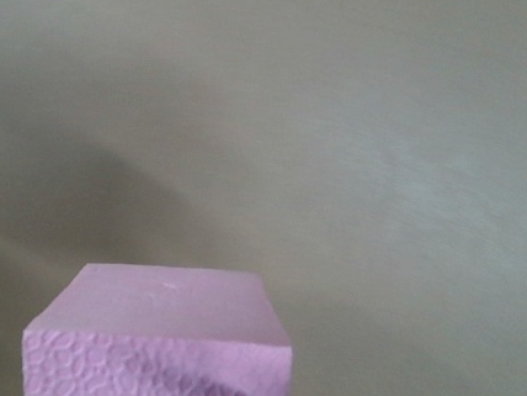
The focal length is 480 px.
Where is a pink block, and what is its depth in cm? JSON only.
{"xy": [158, 367], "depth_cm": 10.6}
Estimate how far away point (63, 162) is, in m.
0.292
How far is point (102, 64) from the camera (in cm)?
28.0
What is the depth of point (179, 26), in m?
0.272
